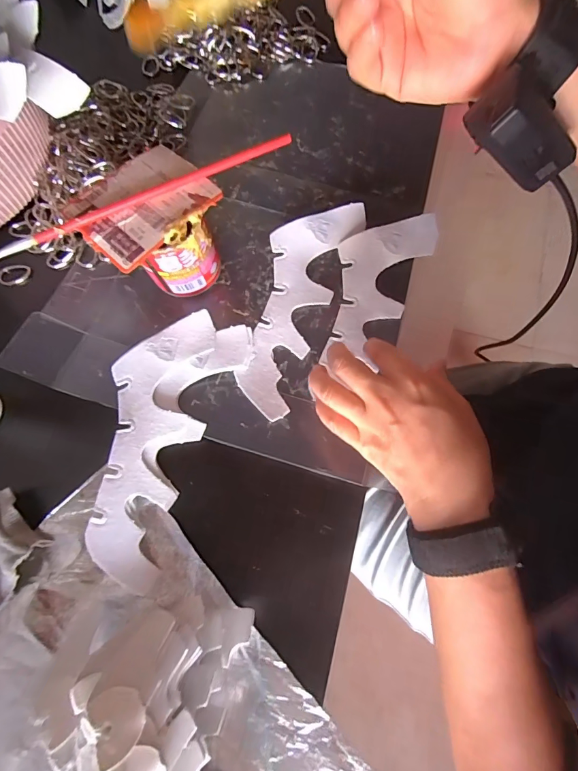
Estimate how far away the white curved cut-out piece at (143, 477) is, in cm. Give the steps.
Opposite edges: (204, 310), (96, 565)
Real span ≈ 22.3 cm
Span in pixels = sqrt((204 - 96)^2 + (565 - 310)^2) = 277 px
Focal length ≈ 380 px
Depth = focal length * real span / span in pixels = 380 * 22.3 / 277 = 30.6 cm
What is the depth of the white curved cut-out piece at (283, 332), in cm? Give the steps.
Opposite edges: (358, 203), (268, 420)
Real span ≈ 21.1 cm
Span in pixels = sqrt((358 - 268)^2 + (420 - 203)^2) = 235 px
Depth = focal length * real span / span in pixels = 380 * 21.1 / 235 = 34.1 cm
